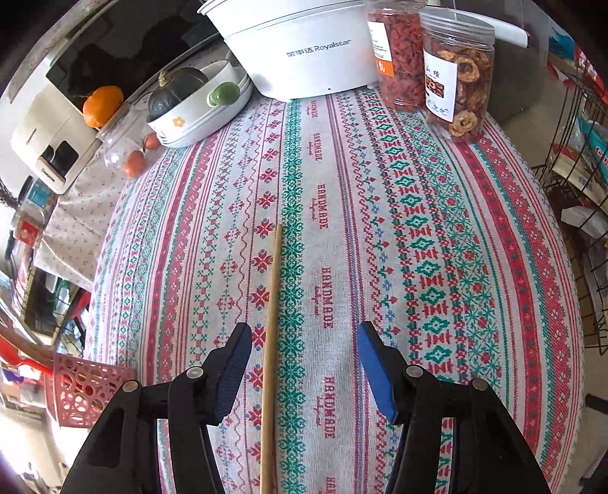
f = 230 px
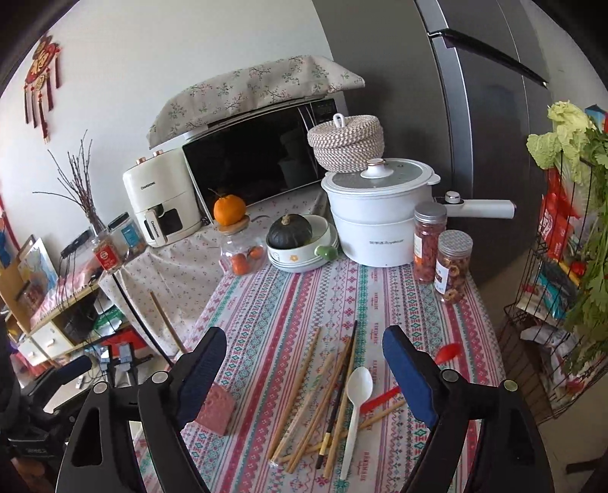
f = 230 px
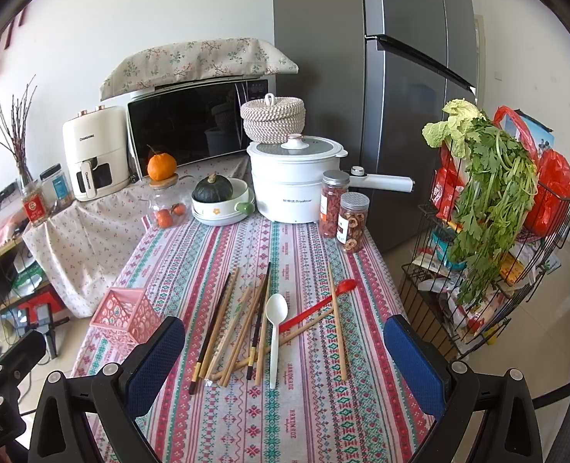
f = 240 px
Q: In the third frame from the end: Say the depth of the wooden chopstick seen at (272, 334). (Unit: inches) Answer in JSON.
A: {"estimate_in": 5.8}
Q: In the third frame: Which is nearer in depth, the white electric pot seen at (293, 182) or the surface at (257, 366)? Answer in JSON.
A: {"estimate": "surface at (257, 366)"}
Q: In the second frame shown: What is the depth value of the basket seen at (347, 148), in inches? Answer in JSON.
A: {"estimate_in": 16.2}
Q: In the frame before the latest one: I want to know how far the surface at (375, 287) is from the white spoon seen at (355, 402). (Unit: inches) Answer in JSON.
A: {"estimate_in": 9.0}
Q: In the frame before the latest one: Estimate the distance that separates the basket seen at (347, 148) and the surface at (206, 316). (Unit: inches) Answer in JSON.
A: {"estimate_in": 18.3}
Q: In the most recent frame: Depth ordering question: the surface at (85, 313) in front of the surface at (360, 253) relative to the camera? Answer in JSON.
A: {"estimate": false}
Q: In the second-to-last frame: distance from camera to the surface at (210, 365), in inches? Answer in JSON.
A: {"estimate_in": 3.6}
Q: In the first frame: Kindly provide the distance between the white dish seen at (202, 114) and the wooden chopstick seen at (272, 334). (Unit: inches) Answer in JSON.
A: {"estimate_in": 10.7}
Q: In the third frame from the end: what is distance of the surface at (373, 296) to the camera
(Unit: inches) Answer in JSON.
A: {"estimate_in": 5.4}
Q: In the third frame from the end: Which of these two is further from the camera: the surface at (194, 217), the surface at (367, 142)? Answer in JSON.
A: {"estimate": "surface at (194, 217)"}
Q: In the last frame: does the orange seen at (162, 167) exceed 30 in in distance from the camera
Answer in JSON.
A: {"estimate": false}
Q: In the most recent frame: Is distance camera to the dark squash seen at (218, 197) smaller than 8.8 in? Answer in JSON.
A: {"estimate": false}
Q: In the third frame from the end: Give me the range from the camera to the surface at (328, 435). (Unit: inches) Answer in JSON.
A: {"estimate_in": 4.5}
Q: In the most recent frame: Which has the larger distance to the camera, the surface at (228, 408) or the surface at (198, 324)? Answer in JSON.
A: {"estimate": "surface at (198, 324)"}
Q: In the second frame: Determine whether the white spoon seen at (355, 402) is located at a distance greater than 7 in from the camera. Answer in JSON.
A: {"estimate": true}
